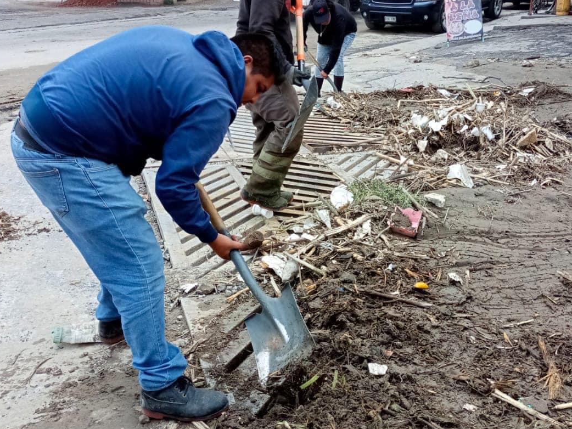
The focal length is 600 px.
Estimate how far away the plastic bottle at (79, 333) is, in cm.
328.3
